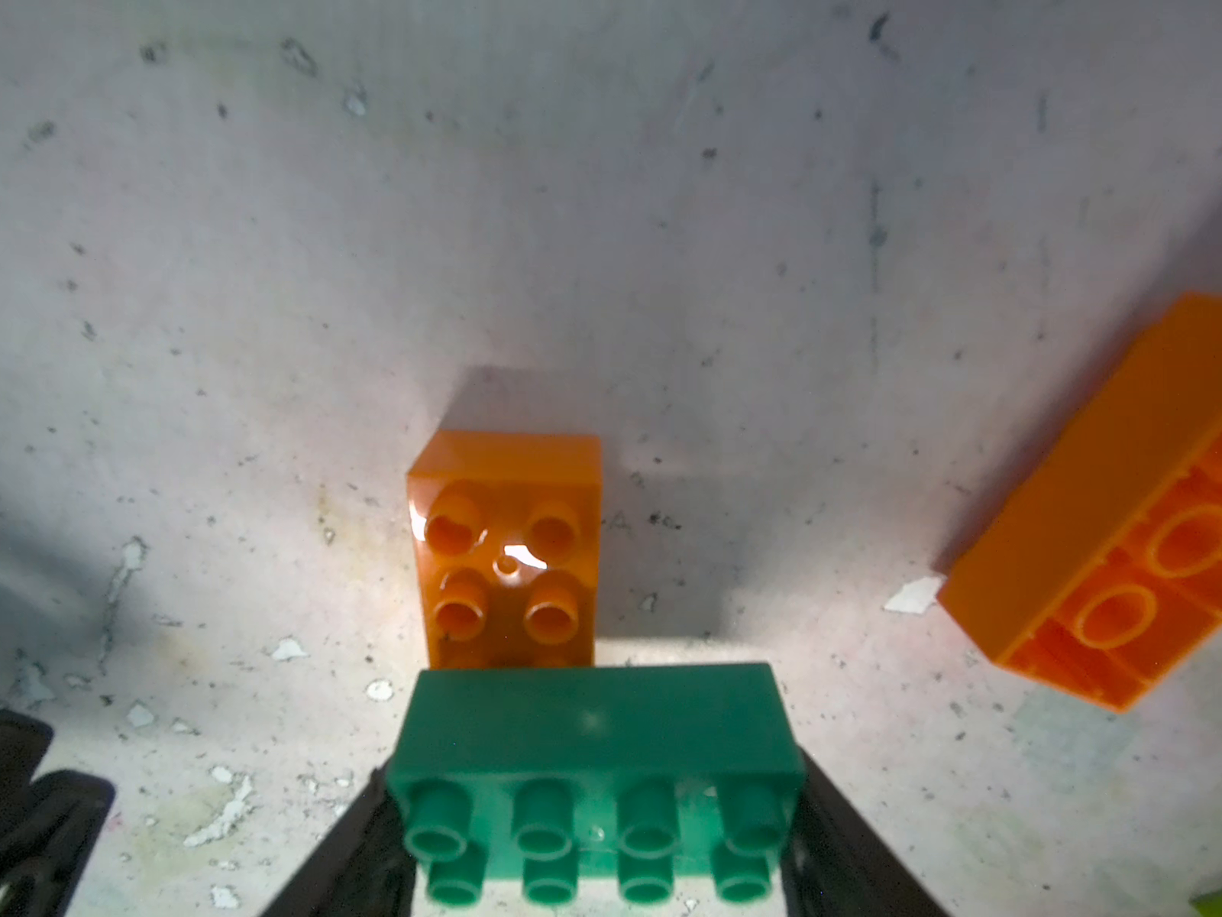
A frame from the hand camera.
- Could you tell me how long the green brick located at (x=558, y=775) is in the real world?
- At its longest, the green brick located at (x=558, y=775) measures roughly 6.1cm.
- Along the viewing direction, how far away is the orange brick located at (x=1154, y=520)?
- In this image, the depth of the orange brick located at (x=1154, y=520) is roughly 8.6cm.
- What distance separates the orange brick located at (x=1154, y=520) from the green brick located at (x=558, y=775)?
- Going straight from the orange brick located at (x=1154, y=520) to the green brick located at (x=558, y=775) covers 10.6cm.
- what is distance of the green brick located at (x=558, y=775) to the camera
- Seen from the camera, the green brick located at (x=558, y=775) lies at a depth of 7.5cm.
